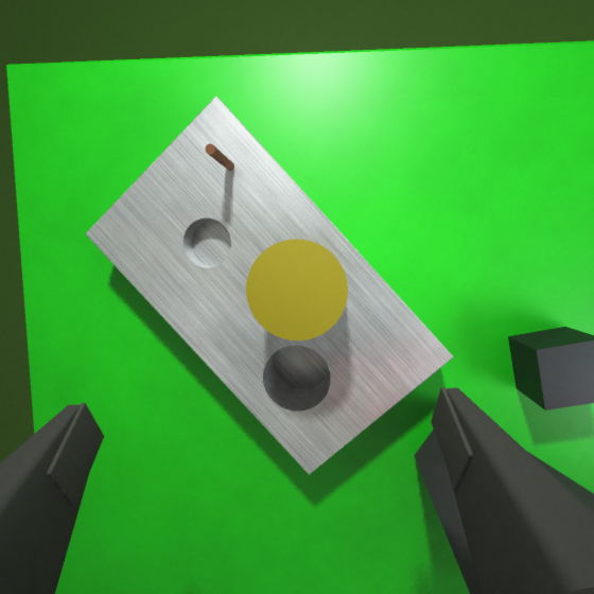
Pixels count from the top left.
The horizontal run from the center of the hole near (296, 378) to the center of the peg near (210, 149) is 12cm.
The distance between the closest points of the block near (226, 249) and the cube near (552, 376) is 4cm.
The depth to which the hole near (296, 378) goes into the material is 3cm.
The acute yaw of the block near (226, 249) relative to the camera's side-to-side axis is 47 degrees.
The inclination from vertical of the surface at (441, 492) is 0 degrees.
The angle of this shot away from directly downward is 8 degrees.
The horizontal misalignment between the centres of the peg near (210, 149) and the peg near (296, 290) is 7cm.
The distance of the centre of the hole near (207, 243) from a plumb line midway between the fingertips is 7cm.
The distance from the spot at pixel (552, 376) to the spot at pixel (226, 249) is 19cm.
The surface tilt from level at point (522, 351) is 90 degrees.
